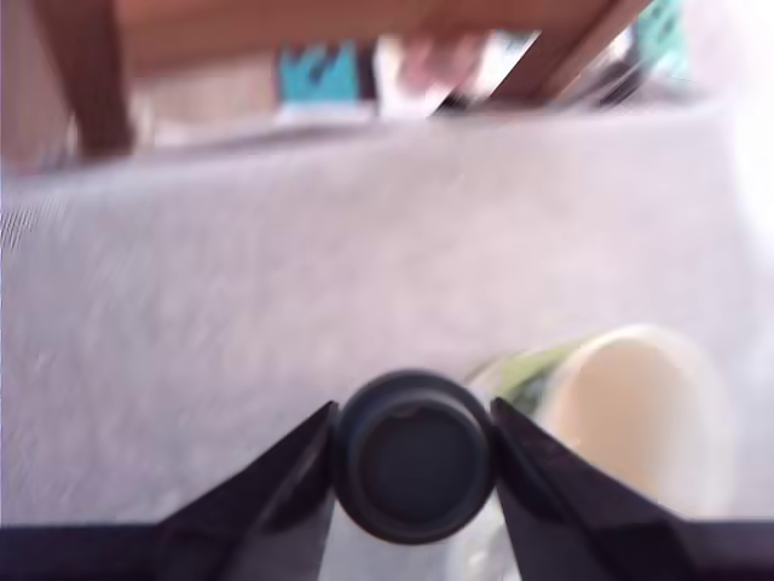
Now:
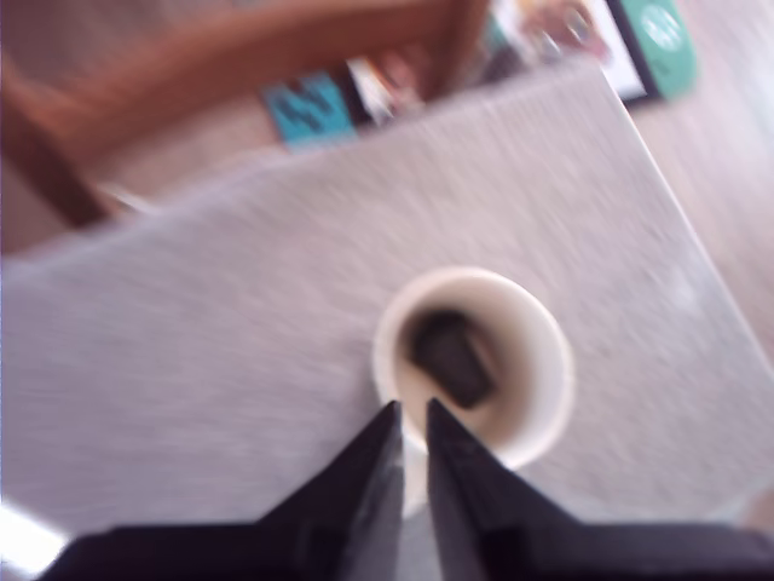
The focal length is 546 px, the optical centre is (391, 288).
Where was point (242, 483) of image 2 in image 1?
hidden
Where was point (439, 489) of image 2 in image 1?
on the gripper
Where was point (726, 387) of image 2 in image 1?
out of view
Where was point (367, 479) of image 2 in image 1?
on the gripper
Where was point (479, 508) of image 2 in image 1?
on the gripper
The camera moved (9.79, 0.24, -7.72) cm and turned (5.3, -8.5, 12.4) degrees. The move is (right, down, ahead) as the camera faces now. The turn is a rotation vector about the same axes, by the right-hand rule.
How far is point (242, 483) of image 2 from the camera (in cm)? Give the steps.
Same point in image 1: hidden, so can't triangulate
Depth ~ 27.9 cm
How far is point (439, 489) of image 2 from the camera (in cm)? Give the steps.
Same point in image 1: it moves with the camera, so can't triangulate
Depth ~ 10.4 cm
